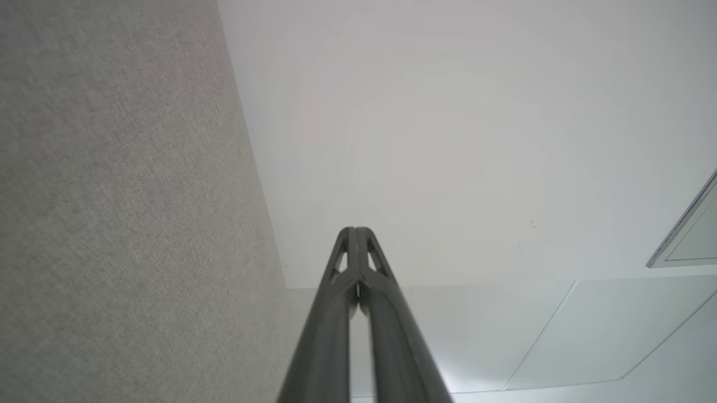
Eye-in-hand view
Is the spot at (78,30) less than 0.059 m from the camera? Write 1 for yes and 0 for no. 0
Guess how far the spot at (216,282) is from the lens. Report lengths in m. It's 0.271 m away.
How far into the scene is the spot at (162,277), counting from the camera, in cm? Approximately 19.9 cm.
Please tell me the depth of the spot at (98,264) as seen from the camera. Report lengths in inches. The depth is 5.9 in.
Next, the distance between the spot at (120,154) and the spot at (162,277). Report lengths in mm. It's about 91 mm.
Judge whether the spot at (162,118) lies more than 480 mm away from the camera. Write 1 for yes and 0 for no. 0
